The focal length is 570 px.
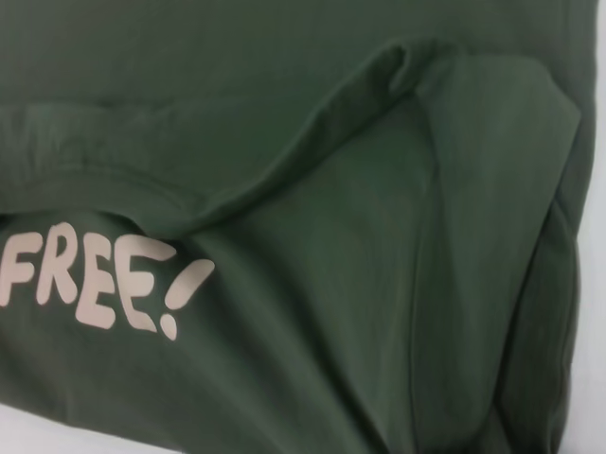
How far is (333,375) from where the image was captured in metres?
0.255

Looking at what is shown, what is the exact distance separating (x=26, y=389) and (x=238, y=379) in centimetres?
15.4

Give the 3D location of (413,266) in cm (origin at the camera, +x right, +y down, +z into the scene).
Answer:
(4.6, 1.6, 25.1)

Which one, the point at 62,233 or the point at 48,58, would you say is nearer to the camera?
the point at 62,233

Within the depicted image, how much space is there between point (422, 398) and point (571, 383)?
0.057 metres

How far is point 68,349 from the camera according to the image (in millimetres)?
335

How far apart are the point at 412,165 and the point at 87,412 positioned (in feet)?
0.724

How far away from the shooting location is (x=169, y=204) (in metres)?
0.322

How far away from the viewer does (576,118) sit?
0.241m

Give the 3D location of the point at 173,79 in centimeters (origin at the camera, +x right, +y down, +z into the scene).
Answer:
(-8.2, -9.0, 35.0)

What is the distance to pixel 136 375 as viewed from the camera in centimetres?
30.7

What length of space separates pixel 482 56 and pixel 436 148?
0.047m

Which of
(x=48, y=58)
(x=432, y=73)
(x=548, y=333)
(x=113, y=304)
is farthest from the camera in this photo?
(x=48, y=58)

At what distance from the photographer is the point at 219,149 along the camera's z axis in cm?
31.9

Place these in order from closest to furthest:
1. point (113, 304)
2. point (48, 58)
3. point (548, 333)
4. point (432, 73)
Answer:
point (548, 333) → point (432, 73) → point (113, 304) → point (48, 58)

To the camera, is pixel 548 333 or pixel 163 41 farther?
pixel 163 41

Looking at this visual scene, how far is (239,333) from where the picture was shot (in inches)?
11.08

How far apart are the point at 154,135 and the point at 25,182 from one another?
117 mm

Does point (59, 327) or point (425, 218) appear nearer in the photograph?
point (425, 218)

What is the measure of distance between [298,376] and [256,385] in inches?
0.91

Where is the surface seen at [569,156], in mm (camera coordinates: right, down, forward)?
(109, -30, 242)

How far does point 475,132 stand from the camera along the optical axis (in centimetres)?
25.4

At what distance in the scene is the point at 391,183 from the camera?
0.264 meters
